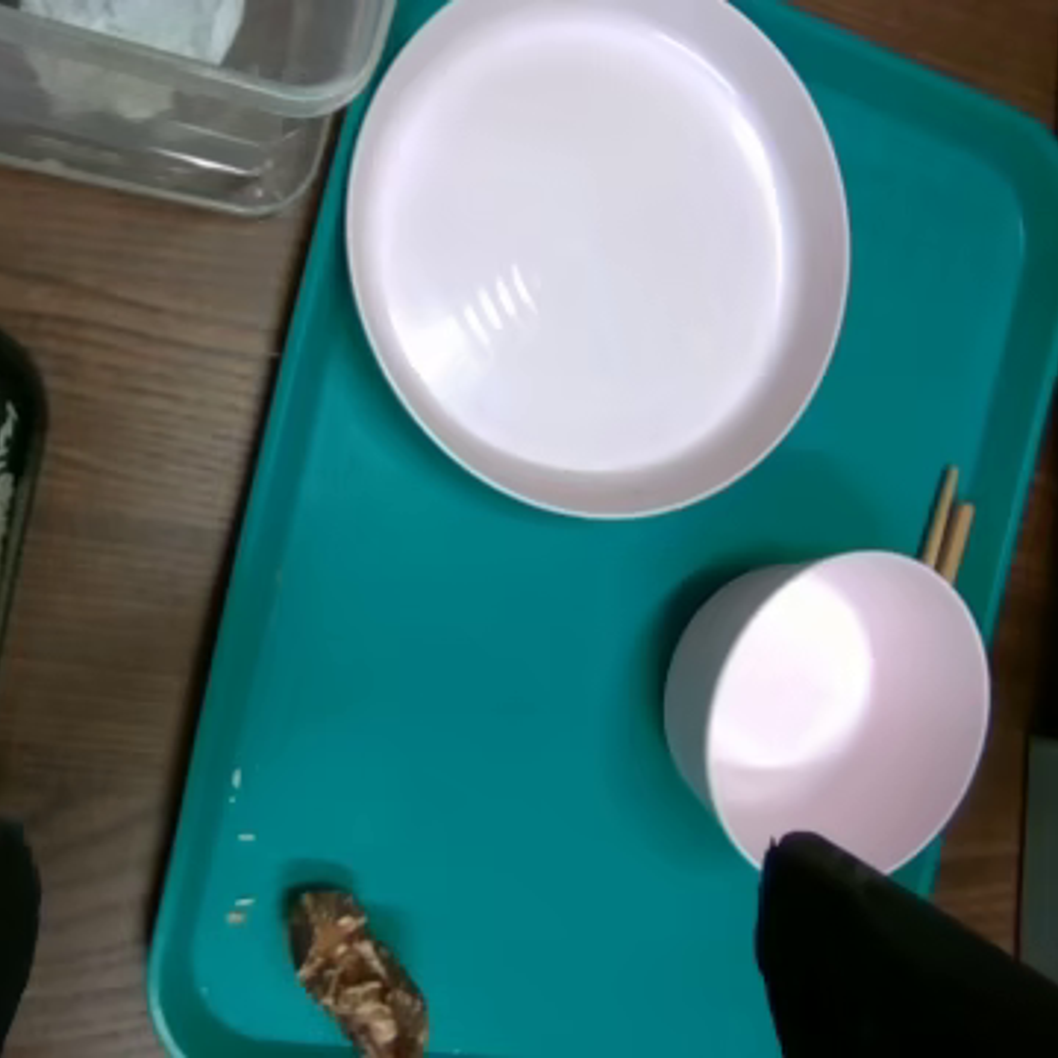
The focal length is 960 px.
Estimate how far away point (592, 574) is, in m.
0.349
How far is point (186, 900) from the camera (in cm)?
31.3
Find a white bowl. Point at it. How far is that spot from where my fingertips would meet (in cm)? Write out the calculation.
Where the fingertips would meet: at (393, 870), depth ~ 9.5 cm
White bowl: at (827, 674), depth ~ 37.2 cm
Forward = object depth - fingertip depth = 37.2 - 9.5 = 27.7 cm
Right of the fingertips ~ 16.7 cm
Down from the fingertips ~ 2.2 cm
Straight-line distance = sqrt(forward**2 + right**2 + down**2) = sqrt(27.7**2 + 16.7**2 + 2.2**2) = 32.4 cm
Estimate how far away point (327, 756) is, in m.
0.327
